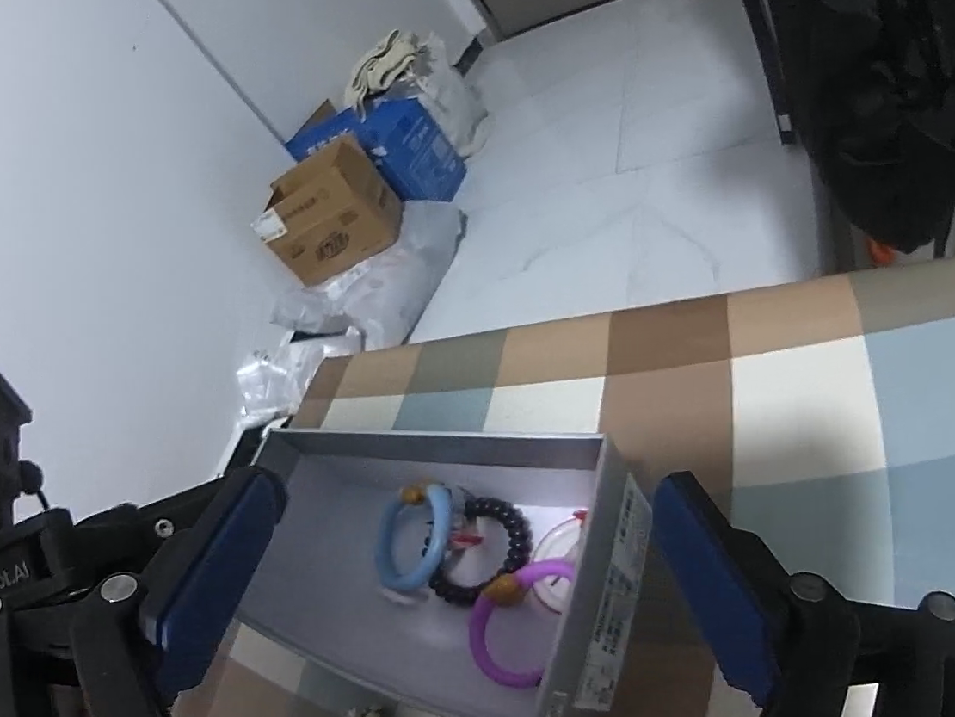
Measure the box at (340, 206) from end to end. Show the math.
True span ≈ 28.8 cm
Endpoints: (275, 254), (381, 177)
Span in the image = √((381 − 275)² + (254 − 177)²) = 131 px
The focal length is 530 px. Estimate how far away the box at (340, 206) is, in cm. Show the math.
Distance = focal length × true span / span in the image = 530 × 28.8 / 131 = 116.5 cm
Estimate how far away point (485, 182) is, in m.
1.357
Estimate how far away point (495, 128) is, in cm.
156.0
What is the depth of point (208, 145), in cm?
106.8
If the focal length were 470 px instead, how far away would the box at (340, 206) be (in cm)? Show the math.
Distance = focal length × true span / span in the image = 470 × 28.8 / 131 = 103.3 cm
